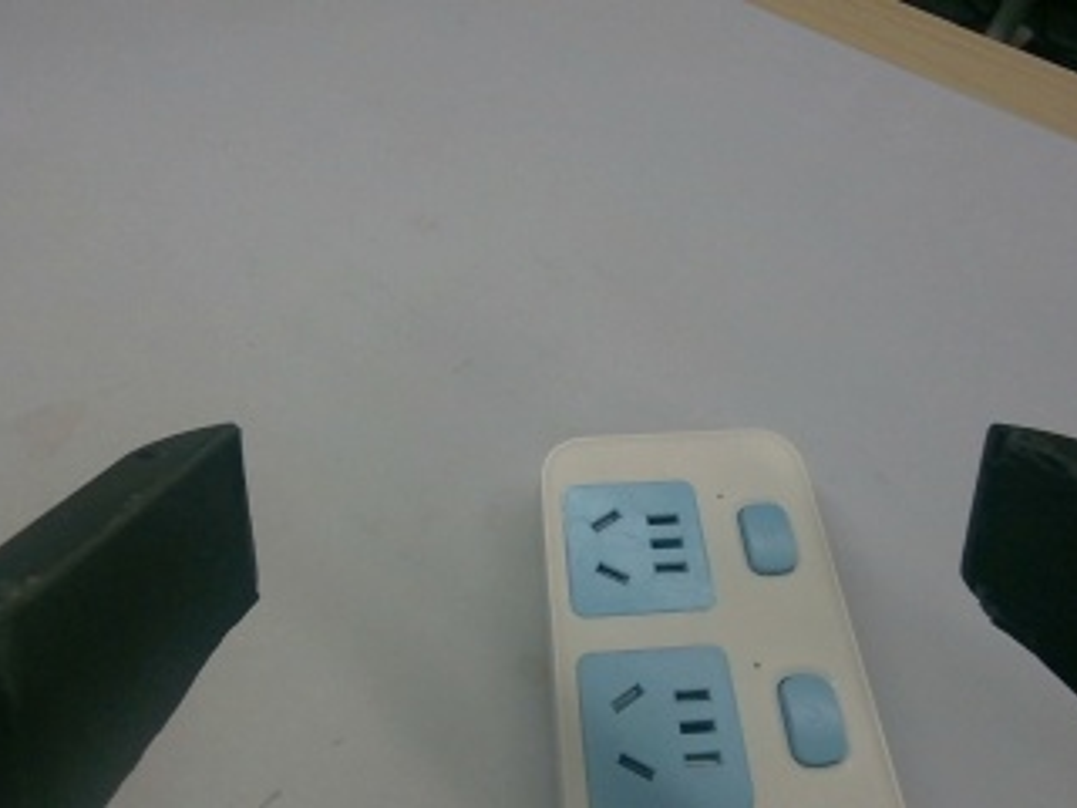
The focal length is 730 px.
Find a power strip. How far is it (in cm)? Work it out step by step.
Location: (718, 715)
Edge pixels: (553, 632), (846, 617)
Apparent span = √((846 − 553)² + (632 − 617)²) = 293 px
Real span ≈ 6.9 cm
Depth = focal length × real span / apparent span = 730 × 6.9 / 293 = 17.2 cm
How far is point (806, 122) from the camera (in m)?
0.323
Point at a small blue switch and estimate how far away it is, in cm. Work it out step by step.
Location: (772, 553)
Edge pixels: (760, 506), (777, 574)
Apparent span = √((777 − 760)² + (574 − 506)²) = 70 px
Real span ≈ 1.7 cm
Depth = focal length × real span / apparent span = 730 × 1.7 / 70 = 17.7 cm
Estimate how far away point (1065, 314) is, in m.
0.264
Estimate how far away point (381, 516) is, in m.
0.216
